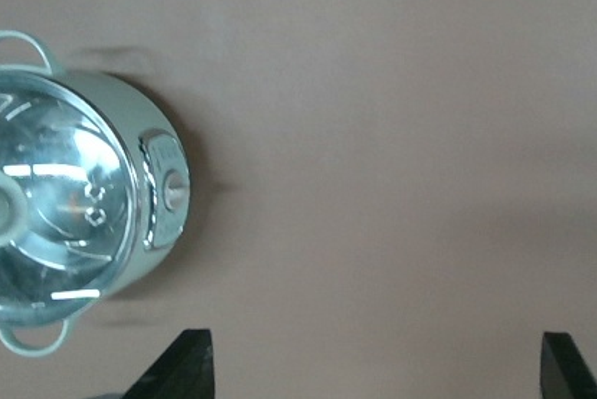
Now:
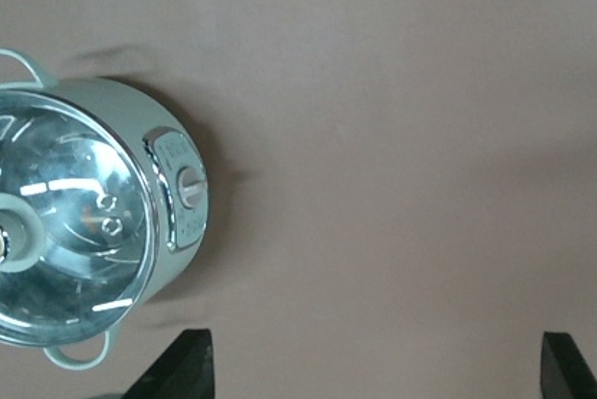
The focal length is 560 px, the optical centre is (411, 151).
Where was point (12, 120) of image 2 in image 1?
[9, 100]
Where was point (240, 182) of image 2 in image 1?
[221, 193]
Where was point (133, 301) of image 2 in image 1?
[99, 293]
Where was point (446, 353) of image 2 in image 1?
[393, 387]
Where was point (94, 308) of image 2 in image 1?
[54, 296]
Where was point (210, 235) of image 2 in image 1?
[184, 240]
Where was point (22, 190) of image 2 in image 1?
[5, 170]
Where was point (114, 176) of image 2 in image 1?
[98, 169]
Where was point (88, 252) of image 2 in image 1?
[57, 241]
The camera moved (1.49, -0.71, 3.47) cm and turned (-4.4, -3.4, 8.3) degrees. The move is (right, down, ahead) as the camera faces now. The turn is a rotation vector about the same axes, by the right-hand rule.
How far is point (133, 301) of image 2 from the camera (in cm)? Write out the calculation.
Match in image 1: (99, 293)
Lens distortion: small
With the camera's turn undone = (99, 293) rotated by (4.4, 3.4, -8.3) degrees = (166, 284)
Shift in x = 166 − 133 = 33 px
Pixels from centre = 166 − 411 = -245 px
Depth = (focal length × move right − pixels from centre × move ahead) ÷ shift = (560 × 1.49 − (-245) × 3.47) ÷ 33 = (834.4 − (-850.15)) ÷ 33 = 1684.55 ÷ 33 = 51.0 cm
